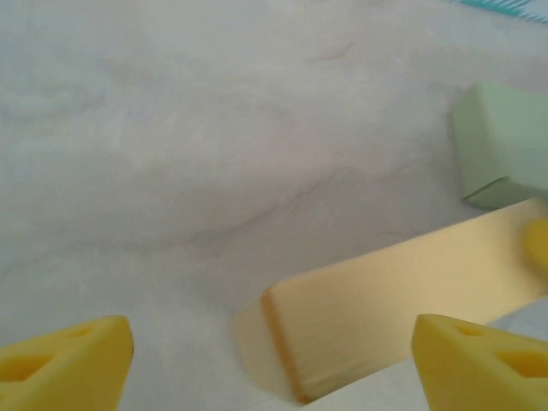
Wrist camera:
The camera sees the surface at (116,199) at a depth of 226 mm.
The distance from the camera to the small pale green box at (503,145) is 266 mm.
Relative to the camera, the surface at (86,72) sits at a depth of 262 mm.
